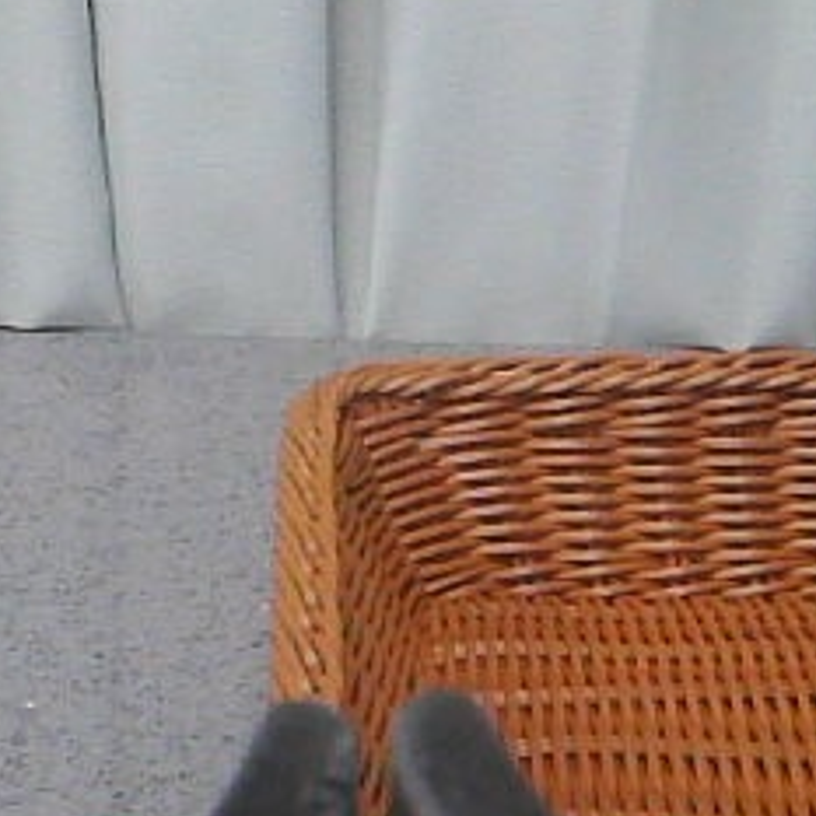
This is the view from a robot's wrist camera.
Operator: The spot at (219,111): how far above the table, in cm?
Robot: It's 9.0 cm up.
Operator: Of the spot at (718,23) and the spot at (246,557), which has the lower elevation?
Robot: The spot at (246,557) is lower.
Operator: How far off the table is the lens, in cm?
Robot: It's 24.9 cm up.
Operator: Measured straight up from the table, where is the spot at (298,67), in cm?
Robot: Its height is 10.7 cm.
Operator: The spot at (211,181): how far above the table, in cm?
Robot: It's 6.4 cm up.
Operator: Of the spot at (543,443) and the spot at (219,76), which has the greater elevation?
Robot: The spot at (219,76) is higher.
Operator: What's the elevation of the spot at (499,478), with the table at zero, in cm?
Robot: It's 4.2 cm up.
